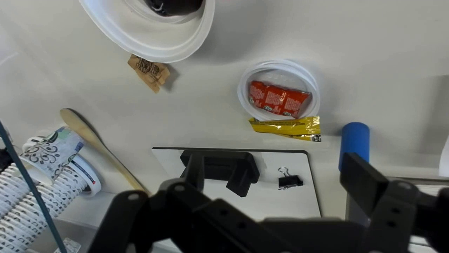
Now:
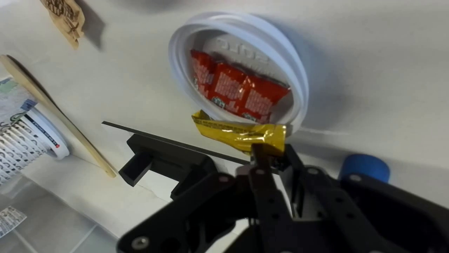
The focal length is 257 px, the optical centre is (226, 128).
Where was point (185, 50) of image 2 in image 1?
[247, 82]
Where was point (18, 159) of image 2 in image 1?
[64, 198]
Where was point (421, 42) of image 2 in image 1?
[367, 63]
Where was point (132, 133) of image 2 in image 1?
[182, 150]
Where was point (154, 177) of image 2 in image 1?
hidden
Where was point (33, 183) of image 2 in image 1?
[69, 222]
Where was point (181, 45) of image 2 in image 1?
[245, 79]
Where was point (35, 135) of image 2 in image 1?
[76, 175]
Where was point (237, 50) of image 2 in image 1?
[278, 77]
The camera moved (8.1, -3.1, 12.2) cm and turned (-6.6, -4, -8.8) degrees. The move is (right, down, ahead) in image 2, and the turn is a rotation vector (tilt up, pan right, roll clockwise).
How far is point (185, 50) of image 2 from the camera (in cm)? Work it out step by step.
In image 1: (247, 82)
Lens distortion: small
With the camera's turn undone = (247, 82) rotated by (6.6, 4, 8.8) degrees = (275, 56)
Parallax in x = 275 - 185 = 90 px
Pixels from centre = 275 - 226 = 49 px
Depth = (focal length * move right - pixels from centre * move ahead) / parallax = (257 * 8.1 - 49 * 12.2) / 90 = (2081.7 - 597.8) / 90 = 1483.9 / 90 = 16.5 cm
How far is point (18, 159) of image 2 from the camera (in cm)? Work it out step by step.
In image 1: (64, 198)
Lens distortion: small
With the camera's turn undone = (64, 198) rotated by (6.6, 4, 8.8) degrees = (85, 142)
Parallax in x = 85 - 18 = 67 px
Pixels from centre = 85 - 226 = -141 px
Depth = (focal length * move right - pixels from centre * move ahead) / parallax = (257 * 8.1 - (-141) * 12.2) / 67 = (2081.7 - (-1720.2)) / 67 = 3801.9 / 67 = 56.7 cm
